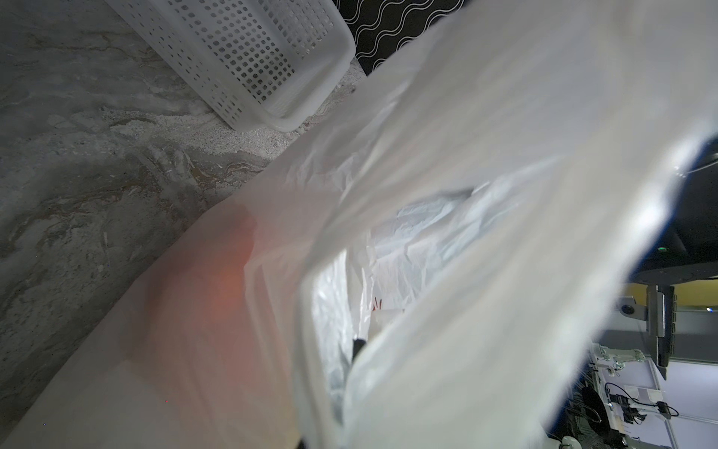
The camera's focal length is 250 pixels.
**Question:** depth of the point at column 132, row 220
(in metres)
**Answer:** Estimated at 0.241 metres.

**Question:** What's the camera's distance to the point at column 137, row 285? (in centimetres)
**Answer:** Estimated at 23.4 centimetres.

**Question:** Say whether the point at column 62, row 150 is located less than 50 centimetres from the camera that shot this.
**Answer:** yes

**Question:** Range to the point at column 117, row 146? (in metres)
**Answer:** The camera is 0.244 metres from the point at column 117, row 146.

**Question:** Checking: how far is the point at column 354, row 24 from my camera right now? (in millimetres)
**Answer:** About 622 millimetres.

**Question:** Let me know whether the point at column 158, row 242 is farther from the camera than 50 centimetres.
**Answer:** no

